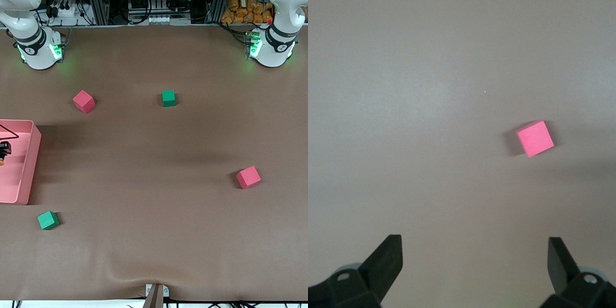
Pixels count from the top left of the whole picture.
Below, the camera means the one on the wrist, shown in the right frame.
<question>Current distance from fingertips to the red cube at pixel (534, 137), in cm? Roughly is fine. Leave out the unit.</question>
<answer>39</answer>
